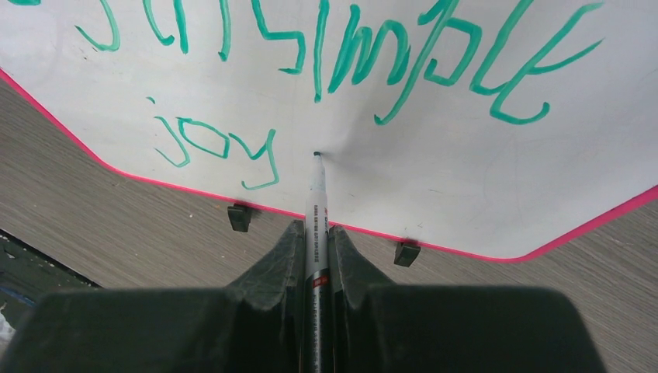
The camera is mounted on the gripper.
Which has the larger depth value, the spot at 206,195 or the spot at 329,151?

The spot at 206,195

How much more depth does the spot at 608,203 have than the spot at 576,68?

55 mm

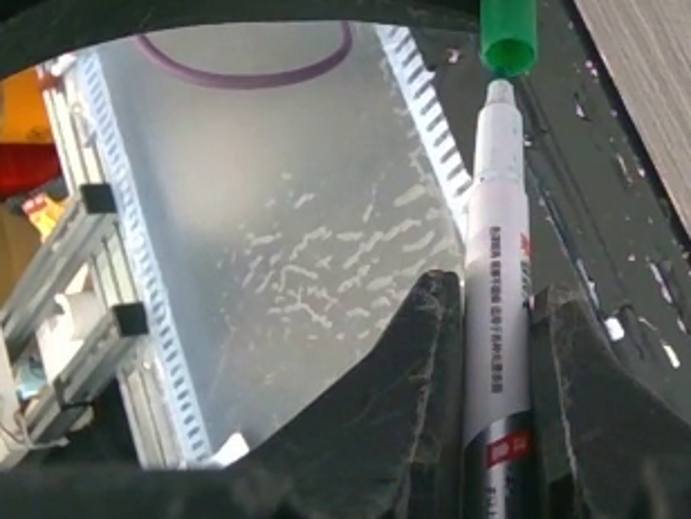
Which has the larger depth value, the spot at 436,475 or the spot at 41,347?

The spot at 41,347

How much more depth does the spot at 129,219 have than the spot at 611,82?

432 mm

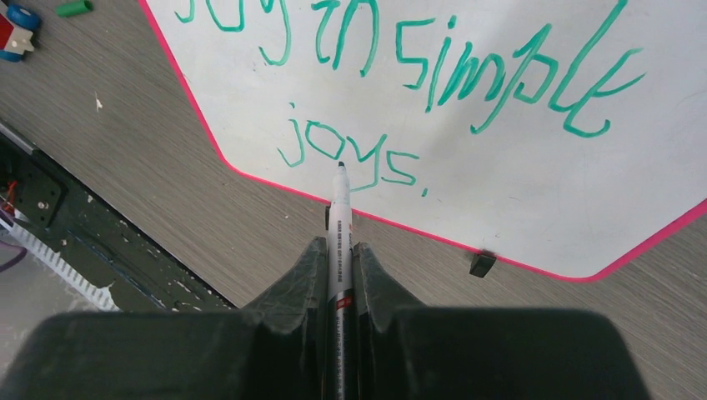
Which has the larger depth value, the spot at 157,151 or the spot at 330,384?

The spot at 157,151

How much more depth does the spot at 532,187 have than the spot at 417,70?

35 mm

